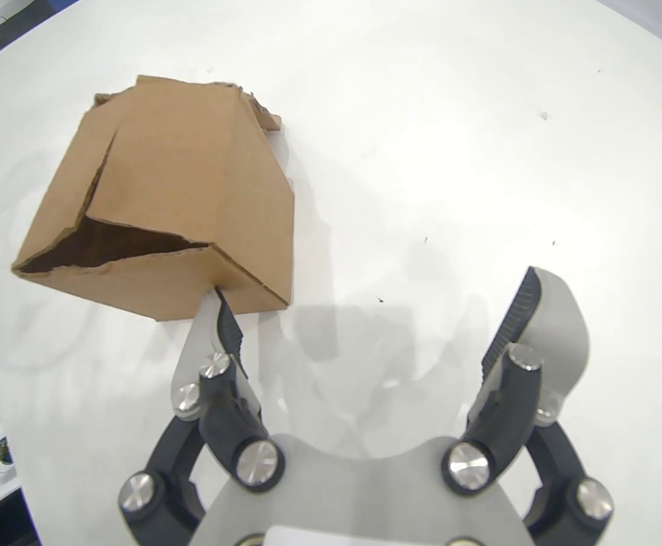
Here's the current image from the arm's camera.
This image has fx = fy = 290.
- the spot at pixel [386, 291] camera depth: 0.166 meters
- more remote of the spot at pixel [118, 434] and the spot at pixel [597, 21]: The spot at pixel [597, 21]
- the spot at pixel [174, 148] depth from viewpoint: 0.111 meters
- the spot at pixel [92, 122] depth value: 0.121 meters
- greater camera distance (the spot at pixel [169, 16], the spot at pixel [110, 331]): The spot at pixel [169, 16]
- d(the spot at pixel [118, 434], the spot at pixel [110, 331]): 0.060 meters
